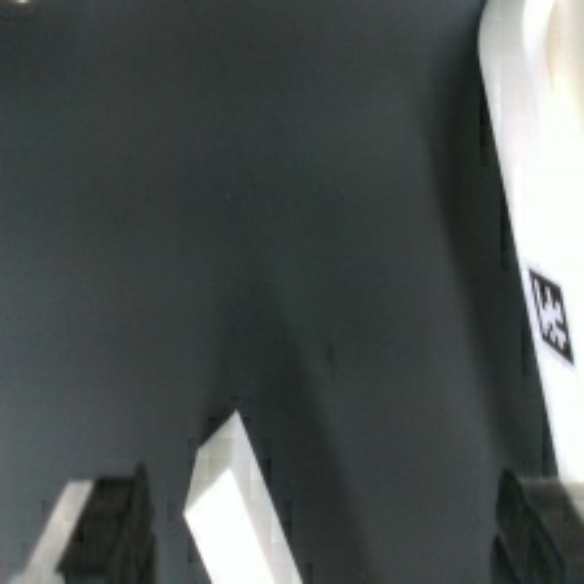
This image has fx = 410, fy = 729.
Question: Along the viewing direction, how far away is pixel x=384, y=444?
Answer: about 18.8 cm

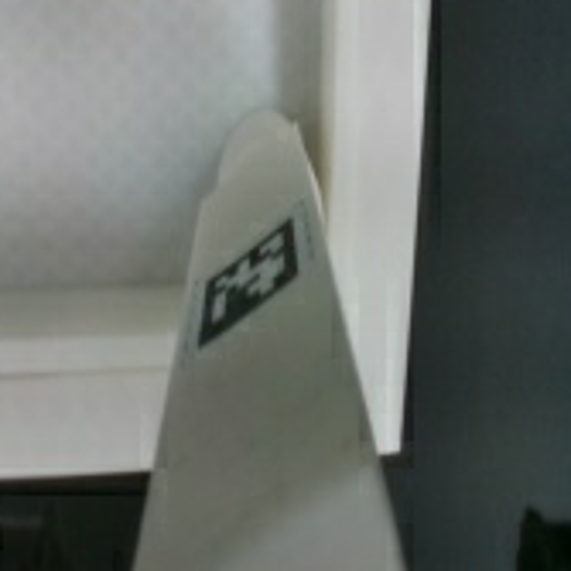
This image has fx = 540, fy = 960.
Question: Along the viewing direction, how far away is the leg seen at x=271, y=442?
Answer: about 7.0 cm

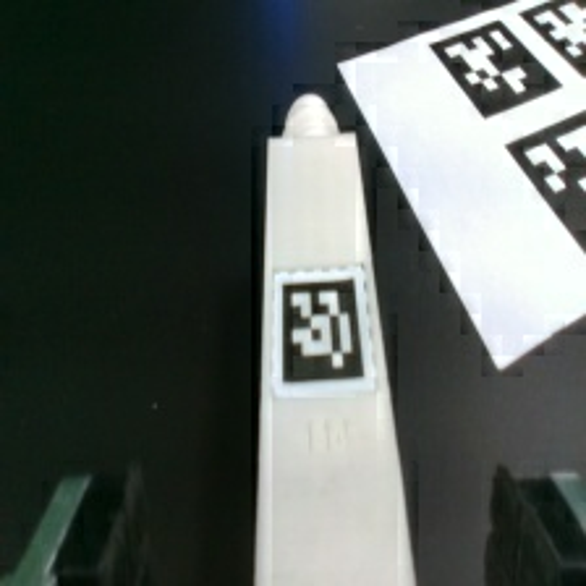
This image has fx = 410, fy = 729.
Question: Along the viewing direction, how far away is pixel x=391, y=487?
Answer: about 8.6 cm

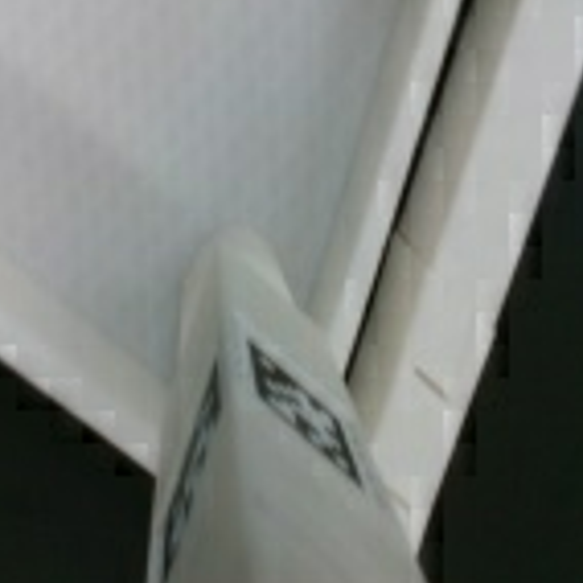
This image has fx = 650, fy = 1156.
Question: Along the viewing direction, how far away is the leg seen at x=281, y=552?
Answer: about 6.6 cm

